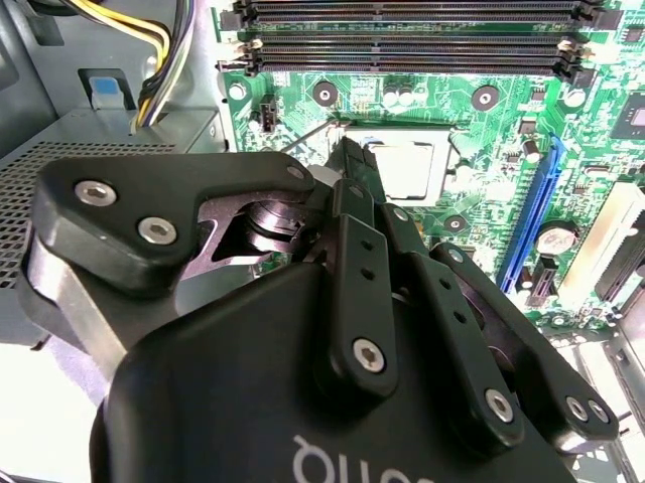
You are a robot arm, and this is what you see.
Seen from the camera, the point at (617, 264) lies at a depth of 9.1 inches.
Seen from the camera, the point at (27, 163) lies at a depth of 7.1 inches.
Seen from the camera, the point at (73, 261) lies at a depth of 2.8 inches.
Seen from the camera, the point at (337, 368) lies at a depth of 2.5 inches.
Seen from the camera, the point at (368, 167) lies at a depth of 6.2 inches.
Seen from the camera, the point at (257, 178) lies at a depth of 4.2 inches.
